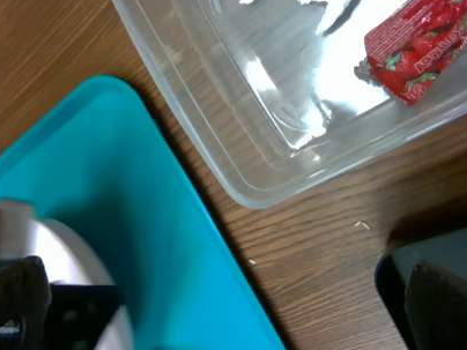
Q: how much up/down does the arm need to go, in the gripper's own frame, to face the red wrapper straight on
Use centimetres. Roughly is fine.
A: 3 cm up
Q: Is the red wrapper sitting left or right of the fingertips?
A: right
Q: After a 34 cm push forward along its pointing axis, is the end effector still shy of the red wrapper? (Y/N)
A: N
